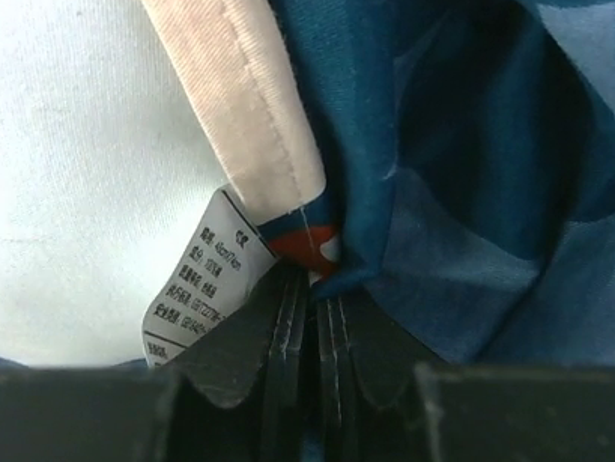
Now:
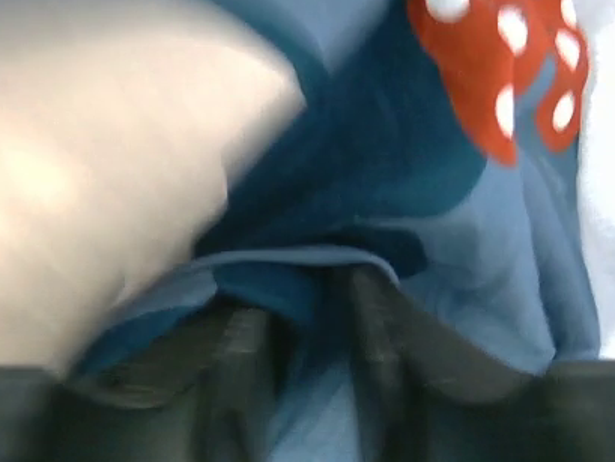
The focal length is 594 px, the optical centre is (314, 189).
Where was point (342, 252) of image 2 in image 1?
moved
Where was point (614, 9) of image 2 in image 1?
out of view
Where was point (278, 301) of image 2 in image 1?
moved
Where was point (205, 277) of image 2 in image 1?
moved
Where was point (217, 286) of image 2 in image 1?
on the gripper
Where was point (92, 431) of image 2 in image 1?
on the gripper
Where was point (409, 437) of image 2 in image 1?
on the gripper
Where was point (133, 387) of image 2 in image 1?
on the gripper
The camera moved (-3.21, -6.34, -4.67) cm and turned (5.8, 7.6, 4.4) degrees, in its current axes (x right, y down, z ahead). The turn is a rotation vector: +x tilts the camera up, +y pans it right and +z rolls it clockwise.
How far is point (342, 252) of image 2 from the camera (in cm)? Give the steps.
Match in image 1: it moved, so can't triangulate
Estimated depth ~ 13.5 cm
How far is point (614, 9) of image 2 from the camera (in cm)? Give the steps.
Match in image 1: out of view, so can't triangulate
Estimated depth ~ 17.1 cm
